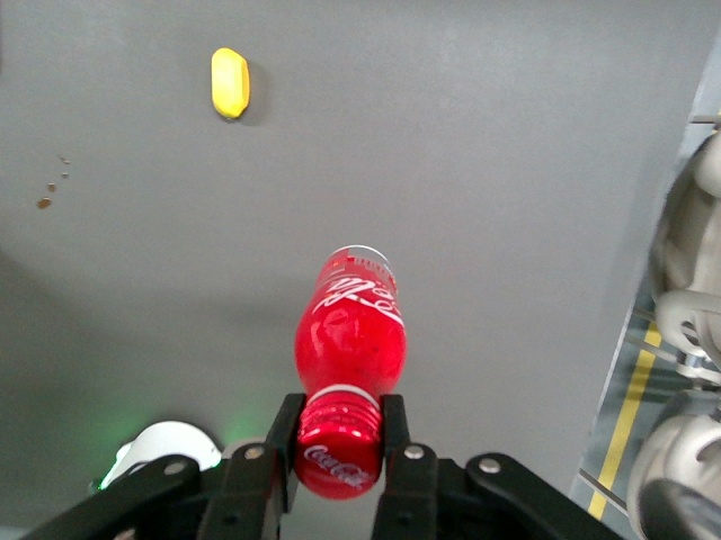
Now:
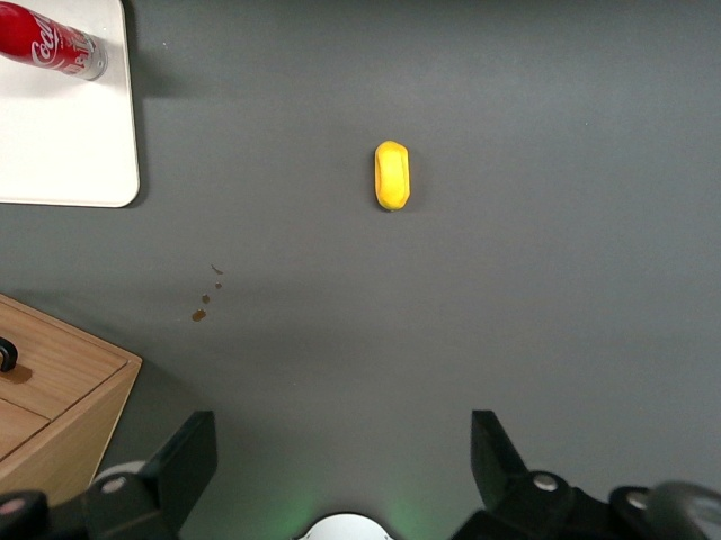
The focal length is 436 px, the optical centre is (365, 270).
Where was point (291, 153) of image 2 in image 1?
[139, 52]
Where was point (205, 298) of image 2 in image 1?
[51, 187]
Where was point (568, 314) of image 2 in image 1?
[397, 245]
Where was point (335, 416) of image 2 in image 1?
[170, 321]
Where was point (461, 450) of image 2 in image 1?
[291, 370]
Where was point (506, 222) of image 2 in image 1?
[341, 145]
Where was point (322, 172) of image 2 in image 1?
[168, 75]
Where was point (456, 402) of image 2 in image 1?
[288, 320]
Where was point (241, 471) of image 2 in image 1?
[78, 367]
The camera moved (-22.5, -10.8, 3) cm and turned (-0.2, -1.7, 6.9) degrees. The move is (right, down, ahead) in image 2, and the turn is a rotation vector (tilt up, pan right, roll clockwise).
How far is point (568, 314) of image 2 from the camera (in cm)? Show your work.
Same point in image 1: (397, 245)
Lens distortion: small
Without the rotation = (397, 245) rotated by (0.2, 1.7, -6.9) degrees = (407, 239)
Parallax in x = 407 - 568 = -161 px
Pixels from centre = 407 - 365 = 42 px
Depth = (focal length × move right - pixels from centre × move ahead) / parallax = (436 × (-22.5) - 42 × 3) / (-161) = (-9810 - 126) / (-161) = -9936 / (-161) = 61.7 cm
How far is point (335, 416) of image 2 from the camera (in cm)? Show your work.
Same point in image 1: (170, 321)
Lens distortion: small
Without the rotation = (170, 321) rotated by (0.2, 1.7, -6.9) degrees = (193, 341)
Parallax in x = 193 - 335 = -142 px
Pixels from centre = 193 - 365 = -172 px
Depth = (focal length × move right - pixels from centre × move ahead) / parallax = (436 × (-22.5) - (-172) × 3) / (-142) = (-9810 - (-516)) / (-142) = -9294 / (-142) = 65.5 cm
